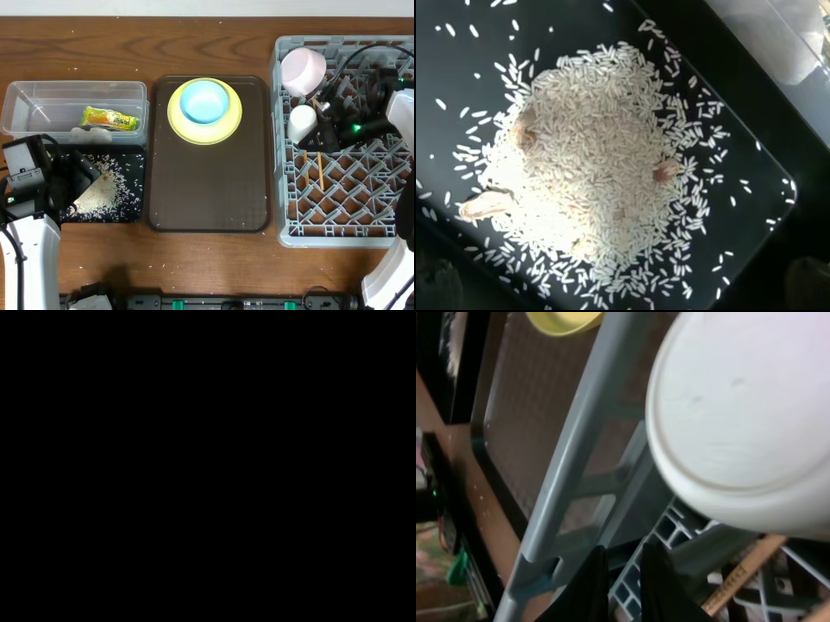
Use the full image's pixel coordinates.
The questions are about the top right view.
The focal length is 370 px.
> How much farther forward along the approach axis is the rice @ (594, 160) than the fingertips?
About 4.5 in.
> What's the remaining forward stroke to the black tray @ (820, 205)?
About 4.9 in.
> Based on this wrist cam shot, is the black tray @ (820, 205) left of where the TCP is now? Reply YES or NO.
NO.
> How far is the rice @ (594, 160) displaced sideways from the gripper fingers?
0.6 in left.
